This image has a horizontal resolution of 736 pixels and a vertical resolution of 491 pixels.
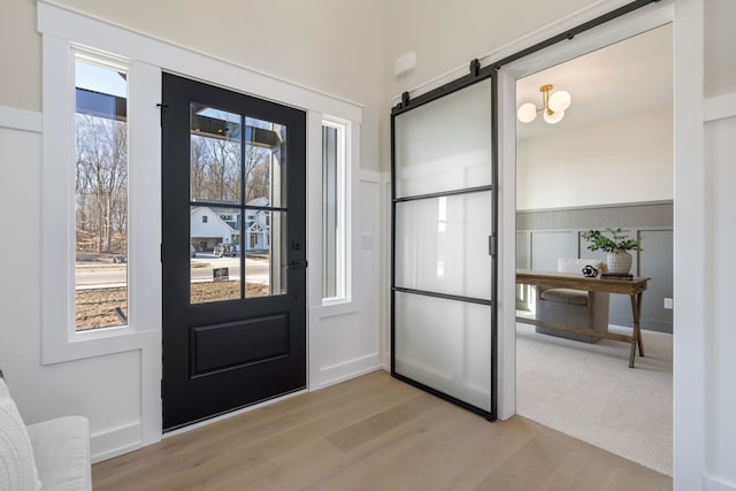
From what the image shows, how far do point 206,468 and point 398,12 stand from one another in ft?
11.9

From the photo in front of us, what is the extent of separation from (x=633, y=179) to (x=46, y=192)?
6077 mm

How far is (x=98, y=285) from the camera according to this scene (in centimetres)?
192

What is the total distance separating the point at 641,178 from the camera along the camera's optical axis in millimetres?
4672

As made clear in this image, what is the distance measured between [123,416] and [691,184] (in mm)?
3080

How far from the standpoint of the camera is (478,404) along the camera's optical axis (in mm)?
2355

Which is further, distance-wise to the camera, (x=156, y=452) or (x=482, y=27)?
(x=482, y=27)

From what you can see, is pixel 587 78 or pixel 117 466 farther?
pixel 587 78

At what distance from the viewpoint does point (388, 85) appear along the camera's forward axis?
3139 millimetres

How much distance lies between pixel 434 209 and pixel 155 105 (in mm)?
1960

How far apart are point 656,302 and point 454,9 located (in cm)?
441

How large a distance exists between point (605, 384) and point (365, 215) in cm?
243

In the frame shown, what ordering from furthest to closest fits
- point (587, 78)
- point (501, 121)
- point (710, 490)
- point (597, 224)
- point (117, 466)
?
1. point (597, 224)
2. point (587, 78)
3. point (501, 121)
4. point (117, 466)
5. point (710, 490)

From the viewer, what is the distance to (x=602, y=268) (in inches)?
158

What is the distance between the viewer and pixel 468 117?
243 cm

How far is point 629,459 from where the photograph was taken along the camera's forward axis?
1.86 metres

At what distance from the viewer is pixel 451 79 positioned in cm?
259

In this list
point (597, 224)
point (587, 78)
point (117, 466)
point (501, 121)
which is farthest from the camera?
point (597, 224)

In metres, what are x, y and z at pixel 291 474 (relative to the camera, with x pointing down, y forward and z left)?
(1.16, 1.75, 0.39)

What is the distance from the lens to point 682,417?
157 cm

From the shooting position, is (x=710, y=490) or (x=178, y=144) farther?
(x=178, y=144)

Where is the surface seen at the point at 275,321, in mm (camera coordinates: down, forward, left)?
(553, 2512, 674)

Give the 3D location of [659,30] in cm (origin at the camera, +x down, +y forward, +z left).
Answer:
(-176, 282, -238)
